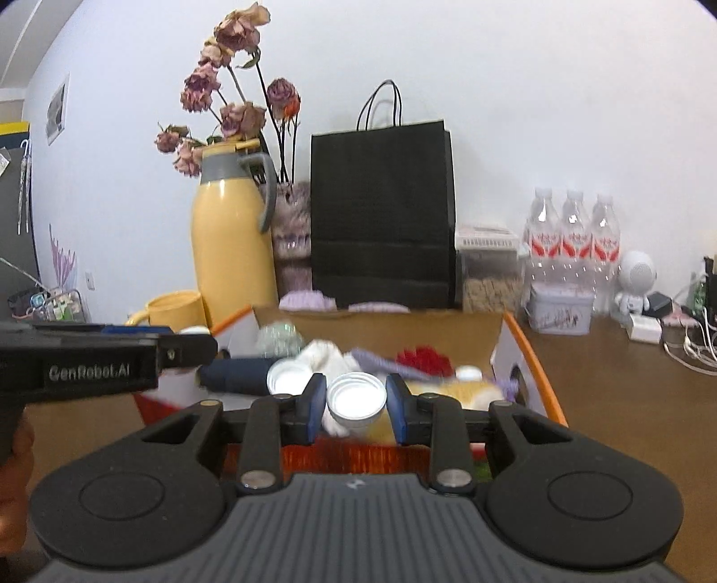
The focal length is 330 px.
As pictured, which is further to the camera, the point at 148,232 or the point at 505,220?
the point at 148,232

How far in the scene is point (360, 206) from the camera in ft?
1.805

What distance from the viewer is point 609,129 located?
1.391 feet

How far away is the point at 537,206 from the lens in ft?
1.681

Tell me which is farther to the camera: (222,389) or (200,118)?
(200,118)

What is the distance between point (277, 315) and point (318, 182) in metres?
0.274

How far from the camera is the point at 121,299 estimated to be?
1.129 metres

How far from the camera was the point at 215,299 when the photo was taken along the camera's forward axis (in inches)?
19.58

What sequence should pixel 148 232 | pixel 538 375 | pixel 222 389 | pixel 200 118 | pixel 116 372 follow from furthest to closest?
pixel 148 232, pixel 200 118, pixel 222 389, pixel 538 375, pixel 116 372

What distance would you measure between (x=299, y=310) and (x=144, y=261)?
0.890 metres

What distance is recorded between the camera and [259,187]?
20.76 inches

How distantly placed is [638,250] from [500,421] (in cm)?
64.6

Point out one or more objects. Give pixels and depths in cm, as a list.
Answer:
- greenish ball [280, 338]: 38.3 cm
- white tub [560, 309]: 44.2 cm
- lidded container [489, 268]: 48.4 cm
- white screw cap [356, 398]: 13.1 cm

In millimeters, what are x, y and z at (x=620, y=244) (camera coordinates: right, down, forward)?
(494, -105, 479)

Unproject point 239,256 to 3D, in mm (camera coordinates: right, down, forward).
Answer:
(-181, -67, 491)

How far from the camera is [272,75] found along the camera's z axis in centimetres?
63.4

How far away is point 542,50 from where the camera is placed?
42.3 cm

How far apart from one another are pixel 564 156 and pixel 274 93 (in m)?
0.516
